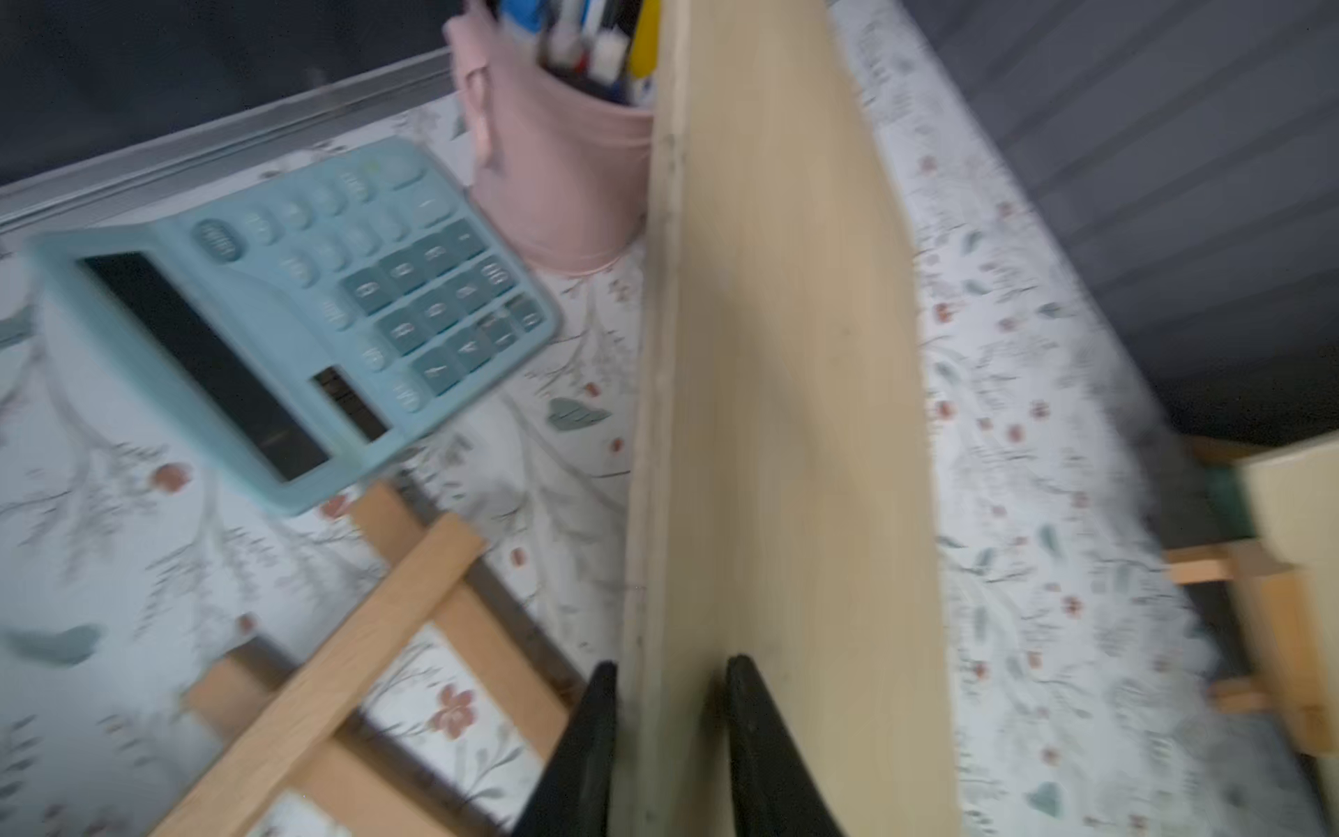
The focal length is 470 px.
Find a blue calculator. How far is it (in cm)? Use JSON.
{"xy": [291, 319], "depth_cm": 19.0}
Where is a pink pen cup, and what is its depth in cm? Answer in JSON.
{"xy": [559, 183], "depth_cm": 19.2}
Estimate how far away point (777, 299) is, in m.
0.13
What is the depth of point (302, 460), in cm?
17.5
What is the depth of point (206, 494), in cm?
19.1
